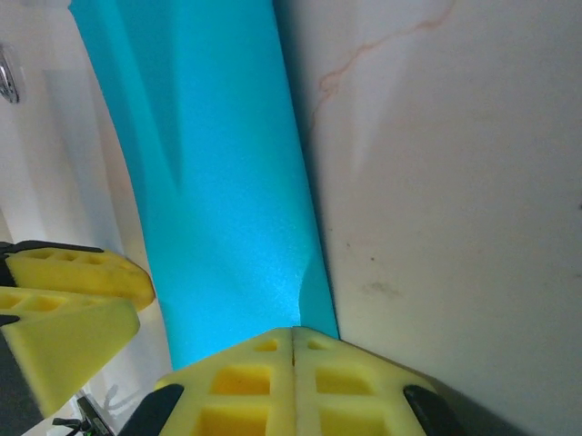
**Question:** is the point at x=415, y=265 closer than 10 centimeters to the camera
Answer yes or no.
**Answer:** yes

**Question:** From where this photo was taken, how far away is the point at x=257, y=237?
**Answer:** 9.1 centimeters

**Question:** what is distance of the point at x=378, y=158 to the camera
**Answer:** 6.2 centimeters

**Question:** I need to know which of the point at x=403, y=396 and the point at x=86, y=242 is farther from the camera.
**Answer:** the point at x=86, y=242

